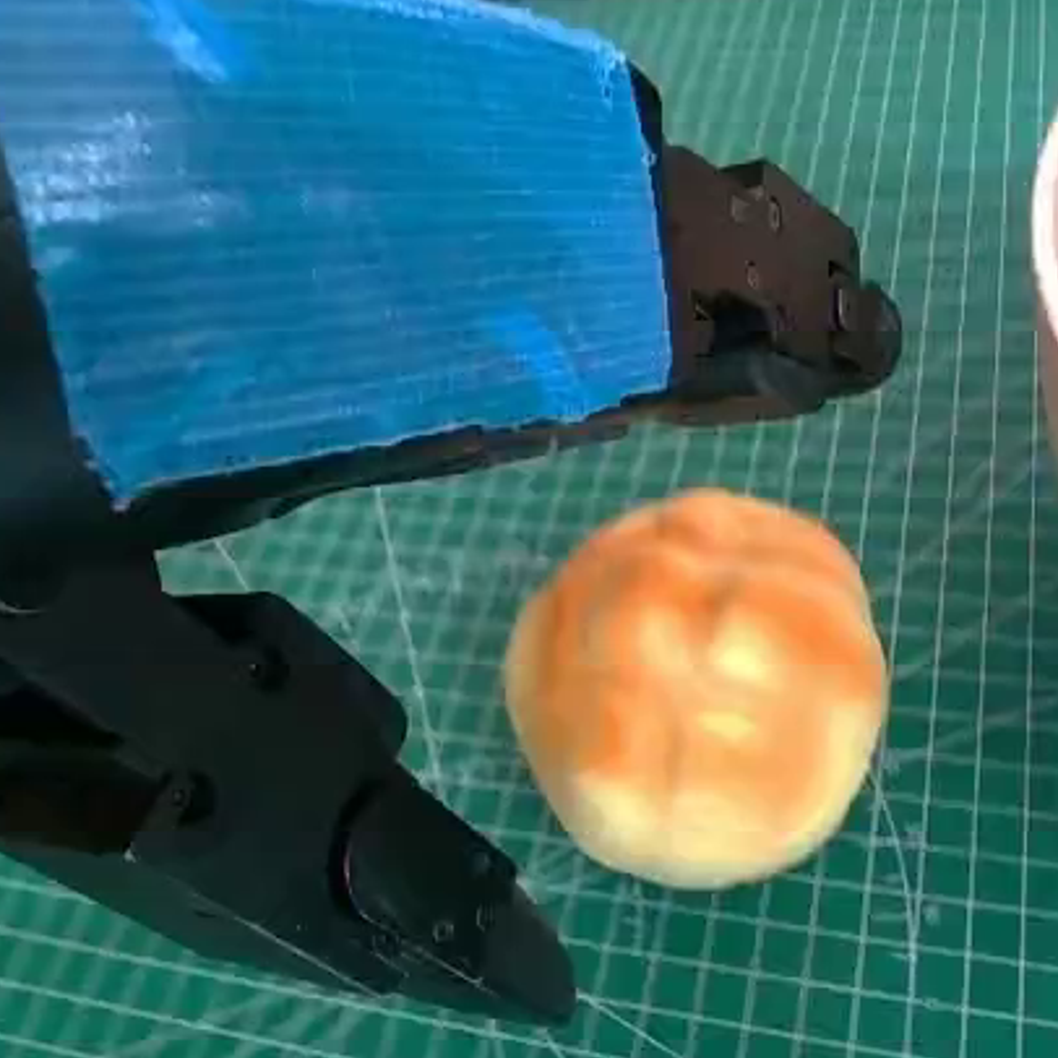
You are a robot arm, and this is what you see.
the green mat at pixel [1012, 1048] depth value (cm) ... 18
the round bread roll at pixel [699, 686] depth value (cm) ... 17
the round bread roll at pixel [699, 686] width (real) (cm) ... 7
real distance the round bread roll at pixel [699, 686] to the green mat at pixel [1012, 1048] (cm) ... 9
